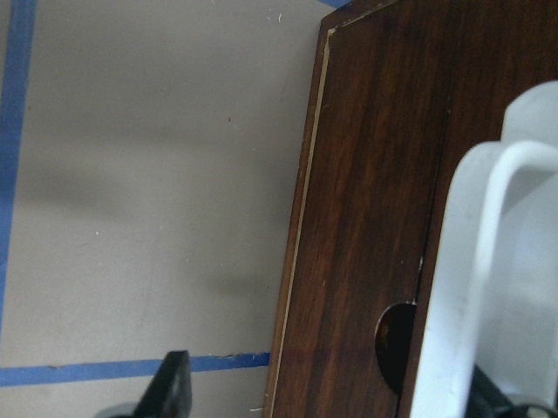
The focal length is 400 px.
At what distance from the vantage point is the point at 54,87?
199 mm

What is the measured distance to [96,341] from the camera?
22.3cm

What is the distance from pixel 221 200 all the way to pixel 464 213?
0.162 metres

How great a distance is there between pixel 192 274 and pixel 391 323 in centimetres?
12.2

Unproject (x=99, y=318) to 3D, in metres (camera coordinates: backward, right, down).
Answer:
(-0.222, -0.102, 0.062)

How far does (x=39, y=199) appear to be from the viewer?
0.202m

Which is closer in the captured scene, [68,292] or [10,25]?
[10,25]

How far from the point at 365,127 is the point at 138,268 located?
14.8 centimetres

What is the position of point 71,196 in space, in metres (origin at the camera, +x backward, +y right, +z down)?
(-0.209, -0.110, -0.005)

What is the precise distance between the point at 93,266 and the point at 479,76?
0.206 m

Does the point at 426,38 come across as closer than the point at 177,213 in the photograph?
Yes

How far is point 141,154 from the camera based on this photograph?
0.222 metres

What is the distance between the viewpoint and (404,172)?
0.600ft

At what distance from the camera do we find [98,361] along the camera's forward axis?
0.737 ft

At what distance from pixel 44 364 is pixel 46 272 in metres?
0.050

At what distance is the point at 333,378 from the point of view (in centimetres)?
21.2

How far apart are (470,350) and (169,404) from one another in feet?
0.285

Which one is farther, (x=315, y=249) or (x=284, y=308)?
(x=284, y=308)

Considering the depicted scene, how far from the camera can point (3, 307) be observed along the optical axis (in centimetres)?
20.1

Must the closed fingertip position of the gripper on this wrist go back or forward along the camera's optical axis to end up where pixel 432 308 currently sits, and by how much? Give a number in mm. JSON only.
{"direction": "back", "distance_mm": 42}

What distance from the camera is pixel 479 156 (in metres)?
0.111

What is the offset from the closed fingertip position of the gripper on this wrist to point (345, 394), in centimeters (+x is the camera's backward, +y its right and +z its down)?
(-4.2, 2.0, 3.4)

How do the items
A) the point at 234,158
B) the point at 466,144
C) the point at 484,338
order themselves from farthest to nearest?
the point at 234,158
the point at 466,144
the point at 484,338

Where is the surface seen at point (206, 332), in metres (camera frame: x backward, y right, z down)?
(-0.252, -0.049, 0.079)

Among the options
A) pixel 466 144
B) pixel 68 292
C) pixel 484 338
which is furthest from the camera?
pixel 68 292

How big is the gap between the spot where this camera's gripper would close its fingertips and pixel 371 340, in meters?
0.043

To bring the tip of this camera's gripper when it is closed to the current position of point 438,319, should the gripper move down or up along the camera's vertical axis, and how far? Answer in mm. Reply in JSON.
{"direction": "up", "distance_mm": 28}
